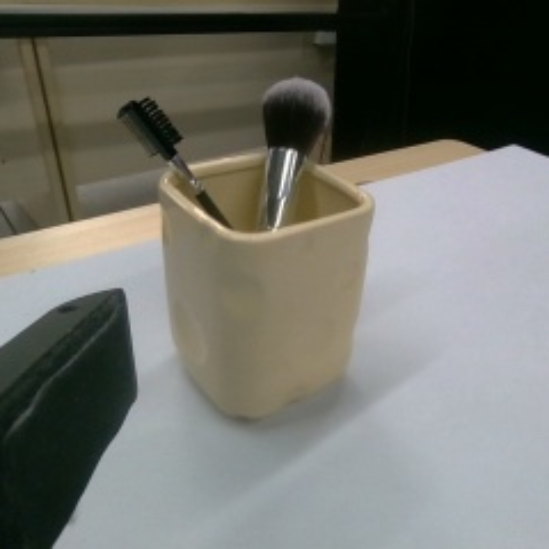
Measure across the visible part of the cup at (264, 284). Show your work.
Physical span ≈ 9.5 cm
Opposite edges: (168, 291), (364, 278)
Span in pixels = sqrt((364 - 168)^2 + (291 - 278)^2) = 196 px
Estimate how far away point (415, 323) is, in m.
0.330
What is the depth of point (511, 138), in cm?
124.1
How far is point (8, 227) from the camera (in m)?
1.312
